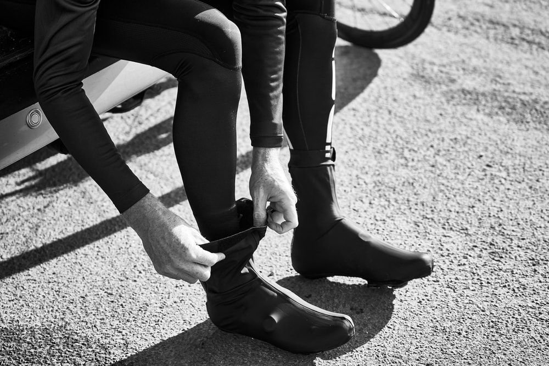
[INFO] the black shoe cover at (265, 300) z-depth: 1.51 meters
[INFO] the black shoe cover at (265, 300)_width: 0.12 meters
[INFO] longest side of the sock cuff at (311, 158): 0.09 meters
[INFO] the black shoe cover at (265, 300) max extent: 0.31 meters
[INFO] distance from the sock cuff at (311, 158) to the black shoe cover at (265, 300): 0.30 meters
